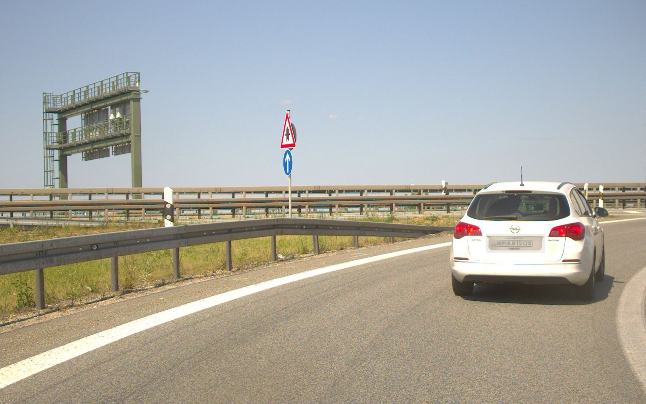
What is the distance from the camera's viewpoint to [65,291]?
14044 mm

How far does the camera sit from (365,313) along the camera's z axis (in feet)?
40.8

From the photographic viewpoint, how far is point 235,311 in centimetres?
1237

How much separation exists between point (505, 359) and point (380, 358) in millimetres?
1059

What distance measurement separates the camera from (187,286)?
14.5 metres

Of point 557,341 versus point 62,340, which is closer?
point 62,340

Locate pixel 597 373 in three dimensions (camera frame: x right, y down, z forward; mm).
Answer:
(2184, 1373, 9102)

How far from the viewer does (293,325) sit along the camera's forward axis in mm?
11415

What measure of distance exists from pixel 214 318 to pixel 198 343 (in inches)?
62.5

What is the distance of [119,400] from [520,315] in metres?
6.35

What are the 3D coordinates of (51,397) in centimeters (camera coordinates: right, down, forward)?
(-177, 130, 756)

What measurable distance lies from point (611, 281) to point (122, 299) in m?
7.35

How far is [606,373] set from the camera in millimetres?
9048

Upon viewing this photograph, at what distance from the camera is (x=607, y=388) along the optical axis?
8511 mm

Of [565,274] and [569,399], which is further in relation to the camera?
[565,274]

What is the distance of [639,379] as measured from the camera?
28.7 feet

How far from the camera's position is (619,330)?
38.0 ft

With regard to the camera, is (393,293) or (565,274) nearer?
(565,274)

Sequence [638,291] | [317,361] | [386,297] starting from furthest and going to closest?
[638,291]
[386,297]
[317,361]

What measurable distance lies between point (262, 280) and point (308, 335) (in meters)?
4.88

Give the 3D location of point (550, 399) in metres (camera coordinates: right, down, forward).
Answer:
(1.61, 1.40, 8.05)

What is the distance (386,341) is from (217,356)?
181 centimetres

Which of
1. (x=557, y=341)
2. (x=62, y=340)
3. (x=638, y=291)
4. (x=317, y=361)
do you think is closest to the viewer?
(x=317, y=361)
